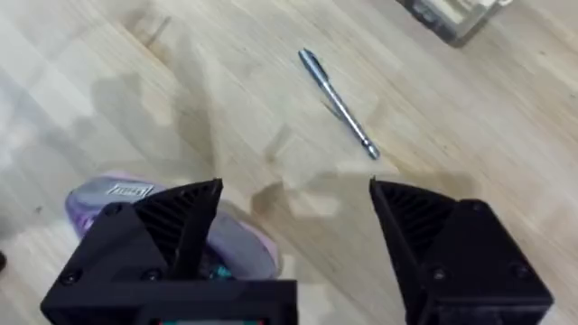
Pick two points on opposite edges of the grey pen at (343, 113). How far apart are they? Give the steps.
Actual size: about 14.4 cm
Edges: (301, 49), (374, 159)
Size in the image = sqrt((374 - 301)^2 + (159 - 49)^2) = 132 px
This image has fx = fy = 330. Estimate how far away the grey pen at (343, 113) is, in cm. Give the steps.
Depth = focal length * actual size / size in the image = 330 * 14.4 / 132 = 36.0 cm
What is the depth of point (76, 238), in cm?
38.0
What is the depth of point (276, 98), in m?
0.37
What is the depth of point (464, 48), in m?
0.36
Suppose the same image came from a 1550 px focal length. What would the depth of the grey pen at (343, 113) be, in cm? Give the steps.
Depth = focal length * actual size / size in the image = 1550 * 14.4 / 132 = 169.1 cm
